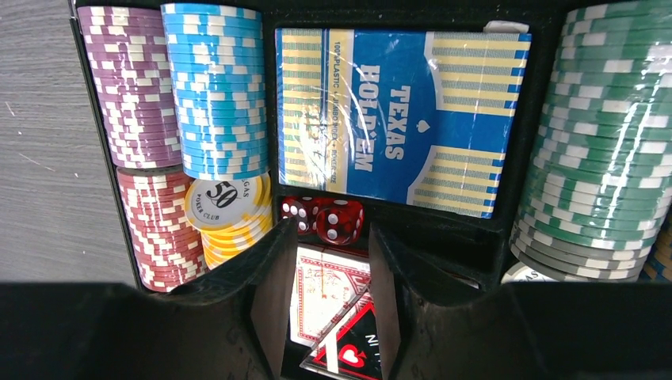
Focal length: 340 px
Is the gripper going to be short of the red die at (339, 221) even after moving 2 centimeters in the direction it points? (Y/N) N
